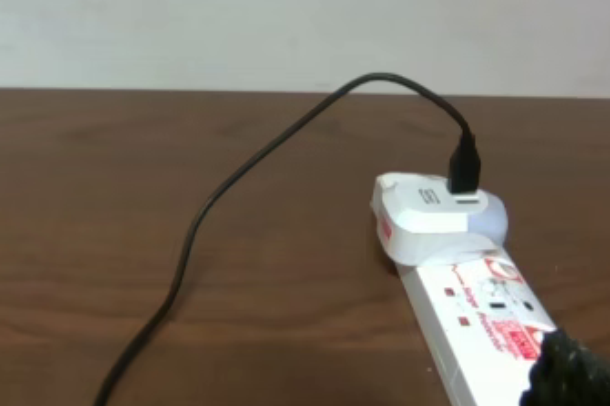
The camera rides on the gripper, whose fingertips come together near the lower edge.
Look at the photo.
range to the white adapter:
29.2 centimeters
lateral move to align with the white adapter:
12.9 centimeters right
